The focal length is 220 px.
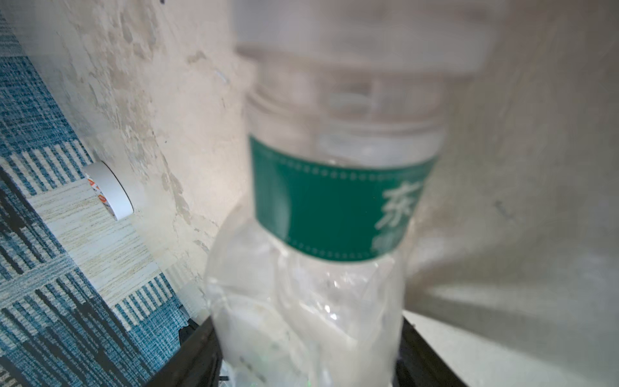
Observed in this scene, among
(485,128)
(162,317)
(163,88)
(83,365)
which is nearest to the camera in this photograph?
(485,128)

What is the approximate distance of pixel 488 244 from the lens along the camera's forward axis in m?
0.07

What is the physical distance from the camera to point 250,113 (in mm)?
97

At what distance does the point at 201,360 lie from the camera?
0.07 meters

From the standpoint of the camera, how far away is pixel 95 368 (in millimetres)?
432

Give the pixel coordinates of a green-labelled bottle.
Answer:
[334,201]

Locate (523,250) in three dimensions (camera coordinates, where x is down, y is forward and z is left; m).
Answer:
(0.016, 0.061, -0.060)

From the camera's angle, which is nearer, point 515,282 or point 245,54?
point 515,282

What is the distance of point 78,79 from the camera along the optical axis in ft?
0.76

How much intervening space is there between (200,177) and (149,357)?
56.8cm

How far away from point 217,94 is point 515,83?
11.0 centimetres

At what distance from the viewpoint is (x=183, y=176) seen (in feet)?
0.59

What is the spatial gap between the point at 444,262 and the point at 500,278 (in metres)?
0.01

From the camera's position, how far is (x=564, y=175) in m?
0.05

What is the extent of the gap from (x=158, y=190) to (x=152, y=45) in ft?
0.52

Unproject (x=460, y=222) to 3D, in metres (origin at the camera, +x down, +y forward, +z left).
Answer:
(0.009, 0.067, -0.048)

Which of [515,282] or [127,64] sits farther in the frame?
[127,64]

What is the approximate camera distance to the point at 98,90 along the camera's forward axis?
0.21 meters
